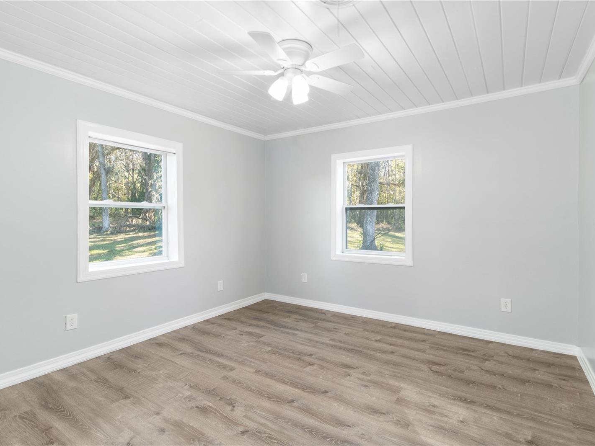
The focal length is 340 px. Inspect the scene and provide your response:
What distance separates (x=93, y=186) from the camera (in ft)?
10.2

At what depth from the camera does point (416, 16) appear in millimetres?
1987

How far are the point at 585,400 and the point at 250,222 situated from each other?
12.3 feet

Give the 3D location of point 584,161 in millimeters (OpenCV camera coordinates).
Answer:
(2292, -489, 2710)

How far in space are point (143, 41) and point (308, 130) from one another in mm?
2534

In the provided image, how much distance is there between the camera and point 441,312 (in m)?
3.62

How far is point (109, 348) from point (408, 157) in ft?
11.7

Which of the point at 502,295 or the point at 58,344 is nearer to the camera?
the point at 58,344

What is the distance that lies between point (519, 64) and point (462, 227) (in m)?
1.53

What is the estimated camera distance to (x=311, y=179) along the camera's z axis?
4.53 meters

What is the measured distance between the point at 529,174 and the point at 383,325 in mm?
2091

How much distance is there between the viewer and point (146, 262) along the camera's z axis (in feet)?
11.7

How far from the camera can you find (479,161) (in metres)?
3.38

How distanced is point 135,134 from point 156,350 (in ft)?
6.73

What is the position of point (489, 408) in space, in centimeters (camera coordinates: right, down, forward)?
(123, 119, 217)

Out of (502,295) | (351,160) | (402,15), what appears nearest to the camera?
(402,15)

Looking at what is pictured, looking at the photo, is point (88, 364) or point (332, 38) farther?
point (88, 364)

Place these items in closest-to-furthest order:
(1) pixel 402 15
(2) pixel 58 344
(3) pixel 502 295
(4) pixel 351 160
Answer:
(1) pixel 402 15 < (2) pixel 58 344 < (3) pixel 502 295 < (4) pixel 351 160

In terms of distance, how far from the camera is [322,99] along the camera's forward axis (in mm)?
3375

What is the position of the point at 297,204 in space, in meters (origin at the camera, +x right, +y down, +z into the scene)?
(0.00, -0.26, 4.66)

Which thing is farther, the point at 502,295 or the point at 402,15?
the point at 502,295

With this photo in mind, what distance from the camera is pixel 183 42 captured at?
2271mm

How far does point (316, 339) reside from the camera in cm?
338
